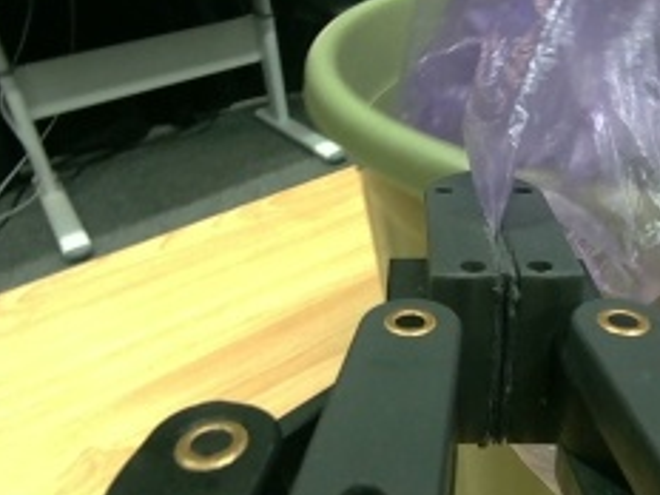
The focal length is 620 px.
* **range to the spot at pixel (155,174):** 200 centimetres
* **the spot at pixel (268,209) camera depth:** 50 centimetres
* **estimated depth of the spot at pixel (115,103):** 211 centimetres
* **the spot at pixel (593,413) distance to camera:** 7 centimetres
